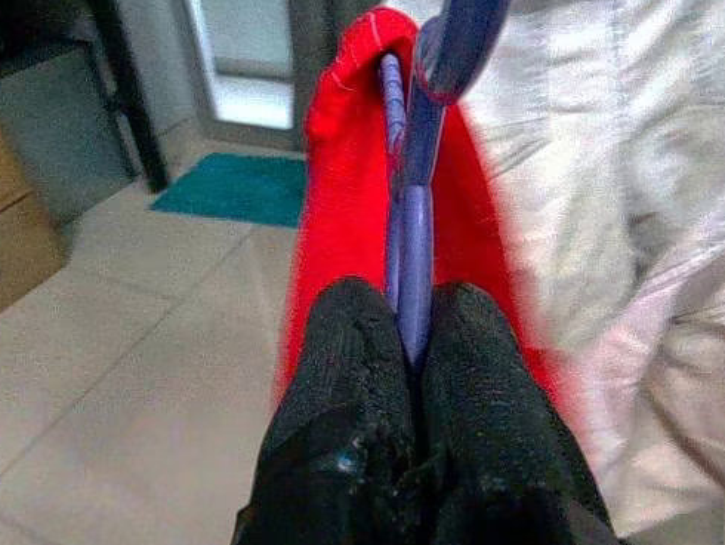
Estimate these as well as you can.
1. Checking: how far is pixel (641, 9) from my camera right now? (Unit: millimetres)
The camera is 475 millimetres from pixel (641, 9).
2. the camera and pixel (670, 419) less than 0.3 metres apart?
no
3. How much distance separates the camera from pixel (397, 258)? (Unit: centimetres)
9.1 centimetres.
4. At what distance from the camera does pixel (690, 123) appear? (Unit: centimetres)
About 52.0 centimetres from the camera.
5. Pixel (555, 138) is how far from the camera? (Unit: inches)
Looks like 19.0 inches.
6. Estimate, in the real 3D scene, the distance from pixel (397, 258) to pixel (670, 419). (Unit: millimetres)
Just about 476 millimetres.
